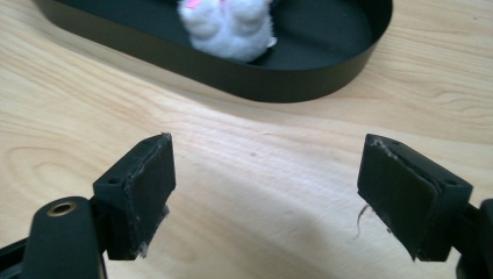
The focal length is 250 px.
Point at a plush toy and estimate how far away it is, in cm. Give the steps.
Position in the image: (233, 29)
Edge pixels: (187, 31), (272, 31)
Span in pixels = 272 - 187 = 85 px
True span: about 5.3 cm
Depth = focal length * true span / span in pixels = 250 * 5.3 / 85 = 15.6 cm
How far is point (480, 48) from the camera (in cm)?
18.9
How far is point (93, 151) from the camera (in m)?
0.146
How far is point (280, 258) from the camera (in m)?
0.121
